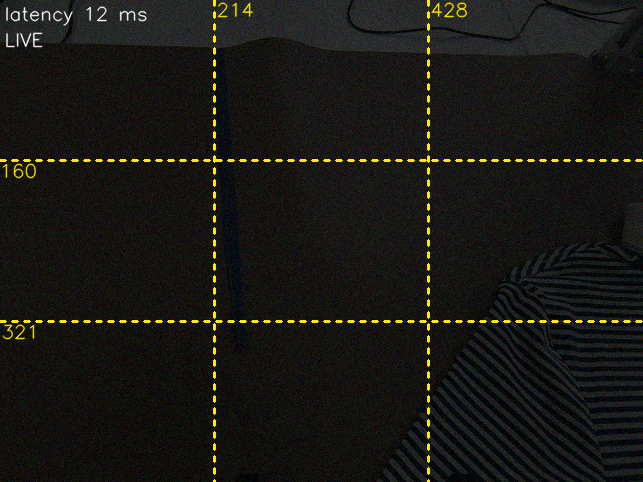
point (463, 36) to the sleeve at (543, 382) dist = 50 cm
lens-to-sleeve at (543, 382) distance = 29 cm
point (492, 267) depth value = 33 cm
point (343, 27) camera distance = 59 cm
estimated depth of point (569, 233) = 36 cm
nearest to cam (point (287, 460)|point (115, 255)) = point (287, 460)
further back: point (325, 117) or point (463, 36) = point (463, 36)
